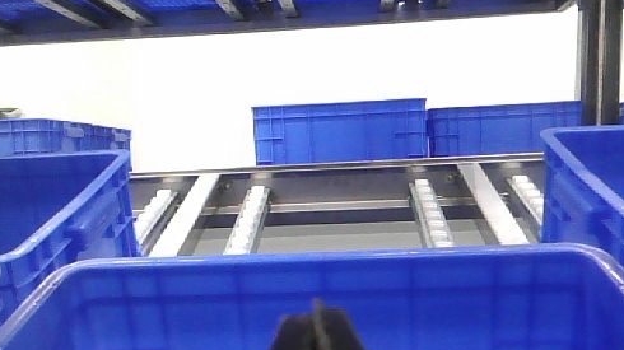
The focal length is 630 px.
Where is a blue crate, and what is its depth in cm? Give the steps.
Pixel: (369, 129)
Edge pixels: (255, 136), (424, 127)
Size in the image = √((424 - 255)² + (136 - 127)²) = 169 px
Physical size ≈ 41.4 cm
Depth = focal length × physical size / size in the image = 630 × 41.4 / 169 = 154.3 cm
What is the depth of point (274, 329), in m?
0.518
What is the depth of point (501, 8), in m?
2.116
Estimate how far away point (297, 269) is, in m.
0.498
